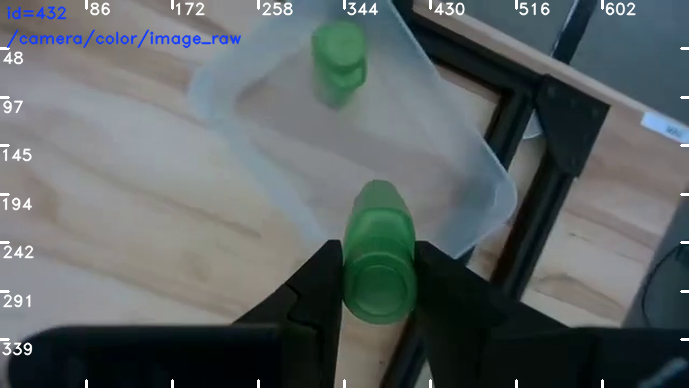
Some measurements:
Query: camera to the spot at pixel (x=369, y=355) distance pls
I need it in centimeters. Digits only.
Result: 28.7
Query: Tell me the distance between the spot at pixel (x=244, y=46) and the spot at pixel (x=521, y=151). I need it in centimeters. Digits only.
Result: 23.1
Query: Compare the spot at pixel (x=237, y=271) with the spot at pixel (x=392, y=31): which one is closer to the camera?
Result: spot at pixel (x=392, y=31)
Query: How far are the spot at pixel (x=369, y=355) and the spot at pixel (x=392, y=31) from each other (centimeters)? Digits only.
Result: 24.4
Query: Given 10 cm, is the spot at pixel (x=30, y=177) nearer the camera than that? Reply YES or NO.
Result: NO
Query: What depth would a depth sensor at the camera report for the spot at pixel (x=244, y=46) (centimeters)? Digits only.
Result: 25.3
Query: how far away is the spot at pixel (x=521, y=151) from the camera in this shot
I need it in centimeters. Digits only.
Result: 28.5
